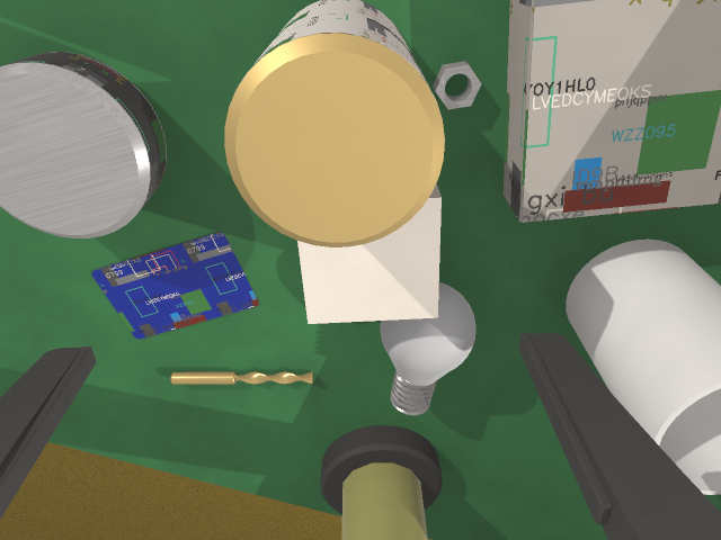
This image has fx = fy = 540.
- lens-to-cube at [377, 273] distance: 9.8 inches
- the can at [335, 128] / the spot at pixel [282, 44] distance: 1.0 inches
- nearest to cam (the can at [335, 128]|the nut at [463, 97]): the can
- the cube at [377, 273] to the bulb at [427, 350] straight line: 2.4 inches
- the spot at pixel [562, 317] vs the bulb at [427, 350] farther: the spot at pixel [562, 317]
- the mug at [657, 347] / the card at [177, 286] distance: 10.3 inches
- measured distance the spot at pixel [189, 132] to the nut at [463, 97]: 5.5 inches
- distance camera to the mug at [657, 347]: 9.9 inches
